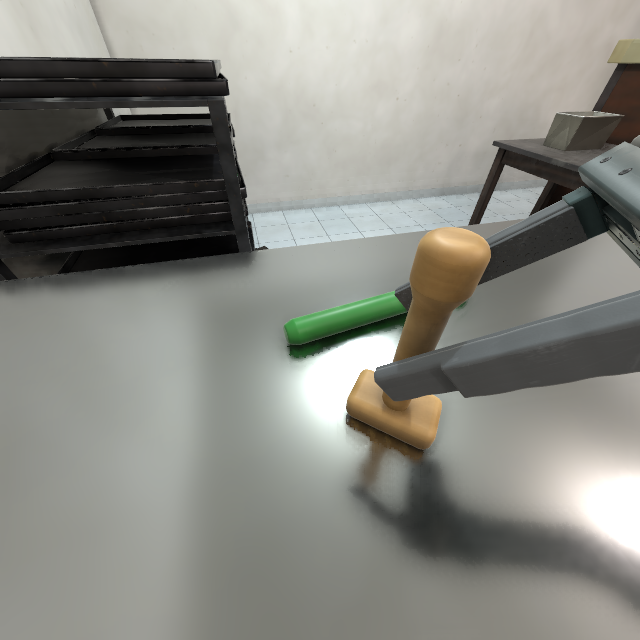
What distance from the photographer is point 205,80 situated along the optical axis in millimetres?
607

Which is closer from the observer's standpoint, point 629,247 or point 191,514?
point 629,247

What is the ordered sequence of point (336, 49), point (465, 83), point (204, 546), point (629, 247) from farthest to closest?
point (465, 83) > point (336, 49) > point (204, 546) > point (629, 247)

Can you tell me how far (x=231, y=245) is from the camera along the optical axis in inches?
41.21

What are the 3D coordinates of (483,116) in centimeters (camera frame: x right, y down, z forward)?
(161.0, -200.3, 268.2)

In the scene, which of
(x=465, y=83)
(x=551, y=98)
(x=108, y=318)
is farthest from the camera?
(x=551, y=98)

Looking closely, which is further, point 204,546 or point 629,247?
point 204,546

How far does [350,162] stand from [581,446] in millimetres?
2903

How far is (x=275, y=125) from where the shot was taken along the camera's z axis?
90.32 inches

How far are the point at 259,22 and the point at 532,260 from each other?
2.695m

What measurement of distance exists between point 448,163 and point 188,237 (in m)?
3.123

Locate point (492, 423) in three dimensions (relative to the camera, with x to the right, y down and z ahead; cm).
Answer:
(17.4, 10.4, 27.4)

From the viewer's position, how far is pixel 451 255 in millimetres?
138

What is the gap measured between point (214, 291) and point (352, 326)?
225 millimetres

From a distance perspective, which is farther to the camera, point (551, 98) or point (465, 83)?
point (551, 98)

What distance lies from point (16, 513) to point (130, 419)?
9.3cm

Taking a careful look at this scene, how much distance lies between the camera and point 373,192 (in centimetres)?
291.0

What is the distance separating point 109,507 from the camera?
0.219m

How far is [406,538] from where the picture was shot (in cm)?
20.7

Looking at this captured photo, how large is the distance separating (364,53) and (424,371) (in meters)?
2.916

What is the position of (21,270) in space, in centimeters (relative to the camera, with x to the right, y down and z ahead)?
(-91.5, -15.2, 83.5)

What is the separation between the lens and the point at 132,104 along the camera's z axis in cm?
55.1

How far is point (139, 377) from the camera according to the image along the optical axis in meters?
0.309
